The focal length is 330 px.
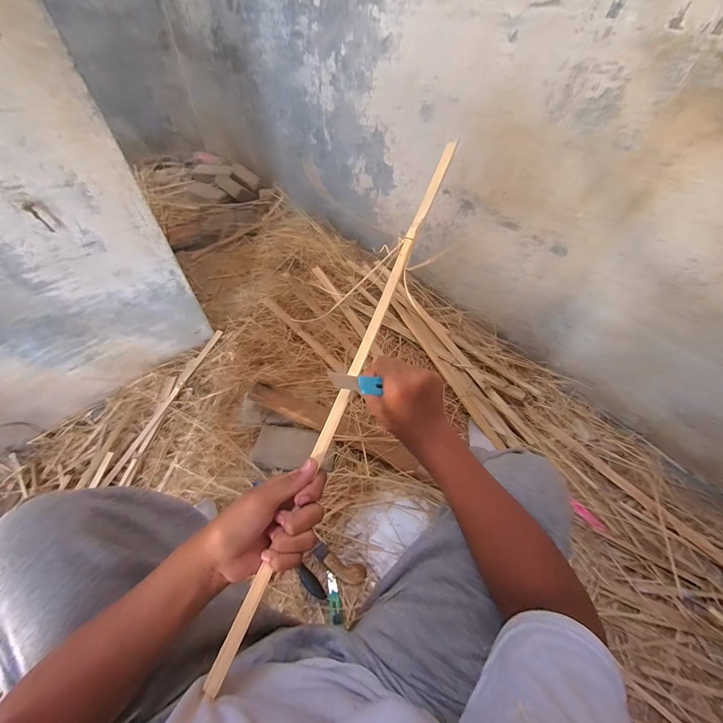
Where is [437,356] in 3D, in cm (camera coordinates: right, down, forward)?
(23.8, -1.7, 102.4)

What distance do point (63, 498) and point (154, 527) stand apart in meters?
0.103

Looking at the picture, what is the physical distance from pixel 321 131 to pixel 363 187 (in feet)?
0.830

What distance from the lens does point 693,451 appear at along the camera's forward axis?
2.694ft

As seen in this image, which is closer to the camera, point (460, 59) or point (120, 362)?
point (460, 59)

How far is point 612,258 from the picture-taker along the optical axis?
0.724 m

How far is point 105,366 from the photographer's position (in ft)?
2.890

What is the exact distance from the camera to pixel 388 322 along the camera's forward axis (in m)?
1.090

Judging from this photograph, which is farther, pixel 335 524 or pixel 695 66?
pixel 335 524

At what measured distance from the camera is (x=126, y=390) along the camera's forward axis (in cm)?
94.3

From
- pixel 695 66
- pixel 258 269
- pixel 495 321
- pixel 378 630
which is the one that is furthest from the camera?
pixel 258 269

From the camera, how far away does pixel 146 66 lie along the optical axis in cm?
154.3

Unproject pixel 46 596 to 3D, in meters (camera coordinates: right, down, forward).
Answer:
(-0.313, 0.234, 0.325)

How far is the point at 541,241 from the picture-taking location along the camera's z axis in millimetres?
837

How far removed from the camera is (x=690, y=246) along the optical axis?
62.5 cm

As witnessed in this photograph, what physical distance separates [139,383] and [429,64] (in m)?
1.147

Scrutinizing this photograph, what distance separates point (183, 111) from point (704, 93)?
7.193ft

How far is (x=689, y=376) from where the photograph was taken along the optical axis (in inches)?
29.56

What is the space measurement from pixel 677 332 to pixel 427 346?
23.00 inches

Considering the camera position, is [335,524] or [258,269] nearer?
[335,524]

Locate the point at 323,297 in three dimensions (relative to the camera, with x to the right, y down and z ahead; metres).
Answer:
(-0.137, -0.227, 1.164)

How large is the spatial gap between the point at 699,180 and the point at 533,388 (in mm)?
597

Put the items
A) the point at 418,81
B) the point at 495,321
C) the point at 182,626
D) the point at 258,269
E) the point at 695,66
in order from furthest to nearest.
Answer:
the point at 258,269, the point at 495,321, the point at 418,81, the point at 695,66, the point at 182,626
